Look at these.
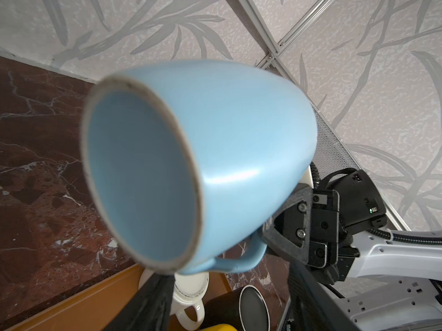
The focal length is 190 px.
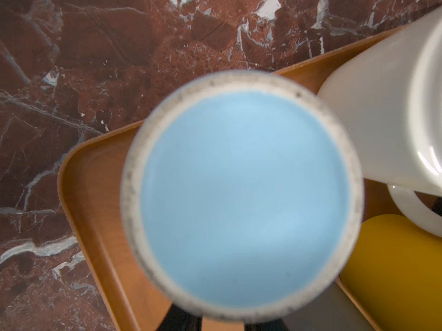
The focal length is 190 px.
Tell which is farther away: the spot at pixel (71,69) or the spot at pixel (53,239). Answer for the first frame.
the spot at pixel (71,69)
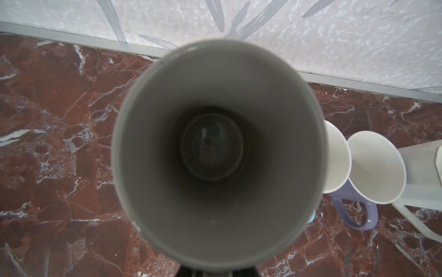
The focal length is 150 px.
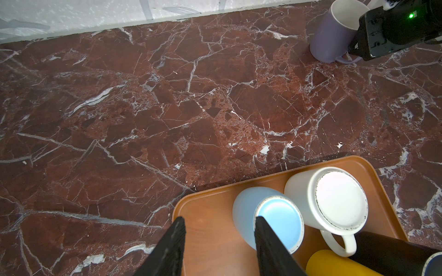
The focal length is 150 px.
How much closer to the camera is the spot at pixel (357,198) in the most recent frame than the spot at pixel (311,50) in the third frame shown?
9.7 centimetres
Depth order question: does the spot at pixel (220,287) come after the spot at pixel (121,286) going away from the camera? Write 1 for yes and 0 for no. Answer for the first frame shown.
1
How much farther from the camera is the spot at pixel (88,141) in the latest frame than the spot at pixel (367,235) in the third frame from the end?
15.9 centimetres
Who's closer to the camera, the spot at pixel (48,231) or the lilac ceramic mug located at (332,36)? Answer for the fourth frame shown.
the spot at pixel (48,231)
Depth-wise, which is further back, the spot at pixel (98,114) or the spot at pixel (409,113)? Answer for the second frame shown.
the spot at pixel (98,114)
